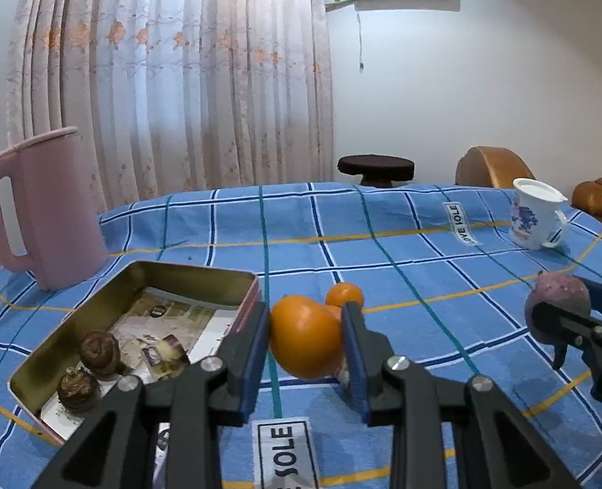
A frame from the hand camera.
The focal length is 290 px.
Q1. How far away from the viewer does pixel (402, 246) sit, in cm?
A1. 37.4 centimeters.

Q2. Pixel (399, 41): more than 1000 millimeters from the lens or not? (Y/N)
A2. Y.

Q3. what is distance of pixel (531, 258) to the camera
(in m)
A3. 0.323 meters.

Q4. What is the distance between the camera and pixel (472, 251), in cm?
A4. 35.4 centimeters.

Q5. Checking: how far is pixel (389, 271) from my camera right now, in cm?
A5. 32.1 centimeters.

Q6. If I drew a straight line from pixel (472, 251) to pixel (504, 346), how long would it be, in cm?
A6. 19.6 centimeters.

